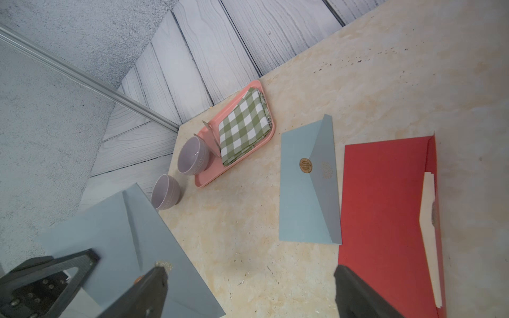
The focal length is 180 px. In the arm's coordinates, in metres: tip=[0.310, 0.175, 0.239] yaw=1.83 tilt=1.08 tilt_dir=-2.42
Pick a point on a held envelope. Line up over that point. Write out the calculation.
Held envelope: pixel (124, 242)
Spot straight below the gripper: (353, 265)
Offset right in the picture ≈ -0.174 m
Offset up in the picture ≈ 0.020 m
Picture right, in the arm's axes = (cos(yaw), sin(yaw)) = (cos(1.83), sin(1.83)) = (-0.256, 0.967)
Picture up, in the arm's axes = (-sin(yaw), cos(yaw)) = (-0.967, -0.256)
Move = offset right * picture right + offset up * picture up = -0.174 * (-0.256, 0.967) + 0.020 * (-0.967, -0.256) = (0.025, -0.173) m
Target = tip + move = (0.310, 0.175) + (0.025, -0.173) = (0.335, 0.002) m
Distance to move = sqrt(0.025^2 + (-0.173)^2) = 0.175 m
Lined up to begin with (within 0.02 m)? 0.175 >= 0.02, so no
